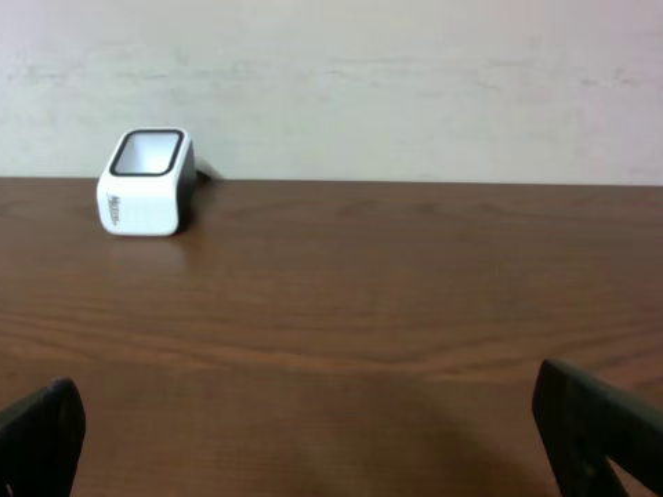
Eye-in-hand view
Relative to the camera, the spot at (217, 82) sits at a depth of 0.54 metres.
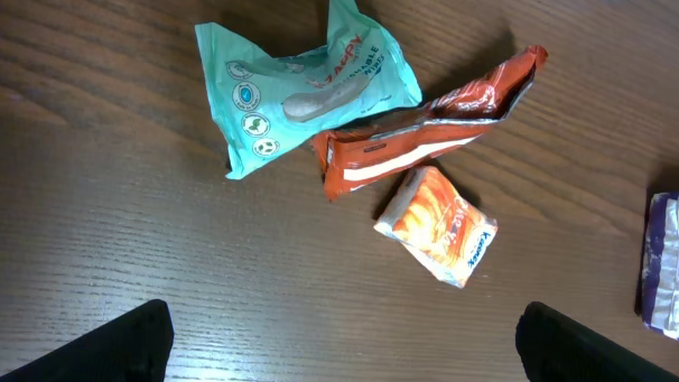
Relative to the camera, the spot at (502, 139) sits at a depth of 0.28 metres.
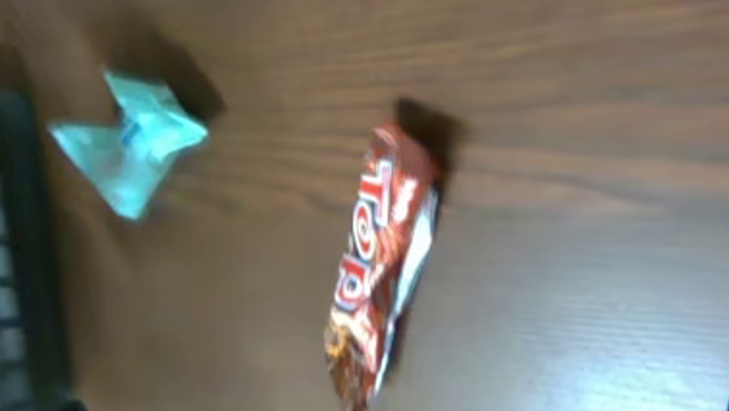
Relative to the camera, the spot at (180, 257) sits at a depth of 0.47 metres.
